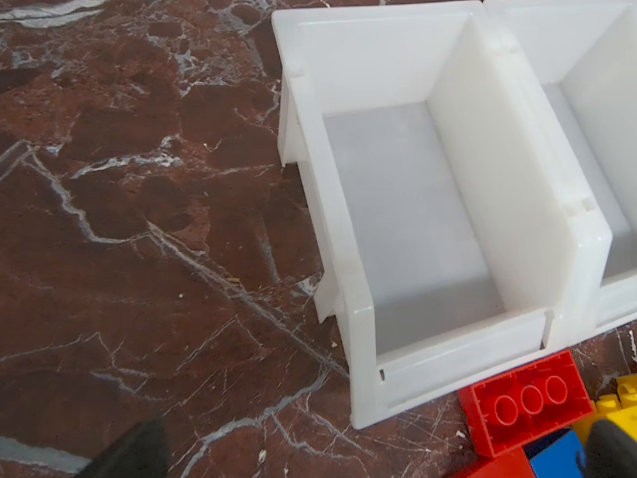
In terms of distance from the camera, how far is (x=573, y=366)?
225mm

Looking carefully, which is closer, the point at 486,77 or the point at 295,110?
the point at 295,110

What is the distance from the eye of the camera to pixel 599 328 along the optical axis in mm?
223

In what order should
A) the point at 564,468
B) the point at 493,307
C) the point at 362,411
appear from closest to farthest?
the point at 362,411 < the point at 564,468 < the point at 493,307

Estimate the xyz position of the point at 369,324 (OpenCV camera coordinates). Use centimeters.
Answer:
(2.1, 3.0, 17.1)

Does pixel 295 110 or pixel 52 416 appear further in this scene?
pixel 52 416

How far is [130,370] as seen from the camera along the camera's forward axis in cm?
22.6

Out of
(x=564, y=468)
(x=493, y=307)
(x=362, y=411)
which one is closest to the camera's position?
(x=362, y=411)

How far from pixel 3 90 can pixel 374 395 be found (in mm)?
256

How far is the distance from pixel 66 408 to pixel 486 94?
0.826 feet

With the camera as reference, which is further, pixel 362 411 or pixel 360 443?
pixel 360 443

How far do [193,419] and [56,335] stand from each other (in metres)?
0.07

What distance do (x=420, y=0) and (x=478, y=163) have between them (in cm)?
16.3

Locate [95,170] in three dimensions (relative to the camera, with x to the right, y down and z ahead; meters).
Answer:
(-0.121, -0.037, 0.255)

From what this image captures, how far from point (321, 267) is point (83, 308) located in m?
0.12

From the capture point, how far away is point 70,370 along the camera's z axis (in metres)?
0.22

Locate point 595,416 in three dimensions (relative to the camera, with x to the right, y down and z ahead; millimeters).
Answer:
(146, 87, 218)

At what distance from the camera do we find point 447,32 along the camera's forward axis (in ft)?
0.76

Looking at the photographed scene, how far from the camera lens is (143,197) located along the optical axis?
0.25 m

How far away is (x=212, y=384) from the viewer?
0.748 feet

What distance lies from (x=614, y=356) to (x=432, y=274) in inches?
4.93

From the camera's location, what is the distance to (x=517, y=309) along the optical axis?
24.1cm

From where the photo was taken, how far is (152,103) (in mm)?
272
